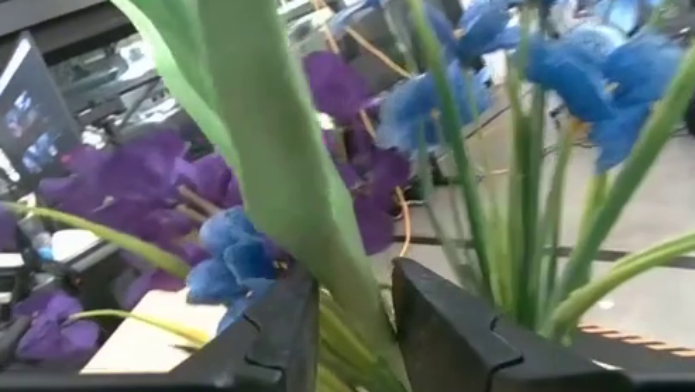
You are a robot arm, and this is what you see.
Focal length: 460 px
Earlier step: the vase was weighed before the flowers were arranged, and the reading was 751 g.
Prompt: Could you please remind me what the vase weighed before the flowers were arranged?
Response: The vase weighed 751 g before the flowers were arranged.

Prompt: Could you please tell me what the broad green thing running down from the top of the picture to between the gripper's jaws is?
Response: A long green leaf

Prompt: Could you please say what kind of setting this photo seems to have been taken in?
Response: It seems to be a cluttered indoor workspace with equipment and cables in the background.

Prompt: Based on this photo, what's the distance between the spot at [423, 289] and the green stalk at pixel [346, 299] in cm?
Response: The distance is about 1.7 cm.

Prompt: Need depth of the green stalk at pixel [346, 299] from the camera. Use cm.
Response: I'd estimate 9.4 cm.

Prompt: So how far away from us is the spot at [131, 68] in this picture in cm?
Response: It's about 345.5 cm away.

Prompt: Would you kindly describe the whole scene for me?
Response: A black two-jawed gripper is in among purple and blue flowers with green stems and a broad green leaf. Behind them is a cluttered indoor space with a screen on the left, an orange cable and a pale floor.

